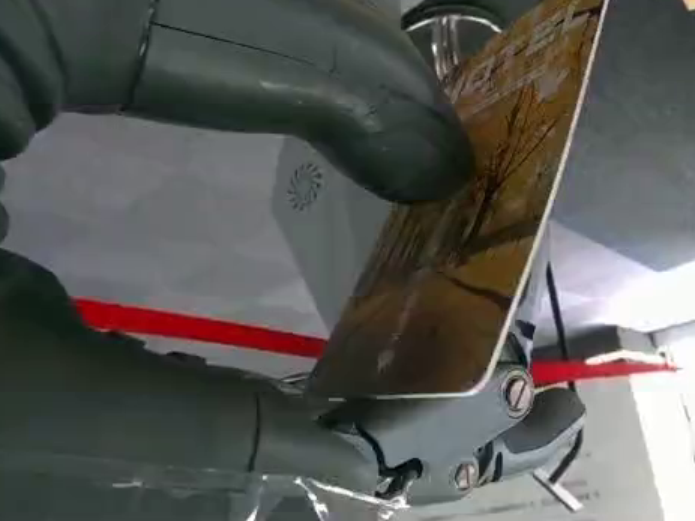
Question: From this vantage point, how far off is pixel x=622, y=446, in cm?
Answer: around 484.6 cm

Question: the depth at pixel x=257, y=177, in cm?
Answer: around 231.5 cm

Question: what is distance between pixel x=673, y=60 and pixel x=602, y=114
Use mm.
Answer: around 307 mm

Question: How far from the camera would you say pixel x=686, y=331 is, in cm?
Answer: around 543.6 cm

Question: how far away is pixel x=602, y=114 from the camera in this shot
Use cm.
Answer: around 210.8 cm

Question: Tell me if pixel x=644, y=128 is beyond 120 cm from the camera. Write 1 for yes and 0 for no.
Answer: 1

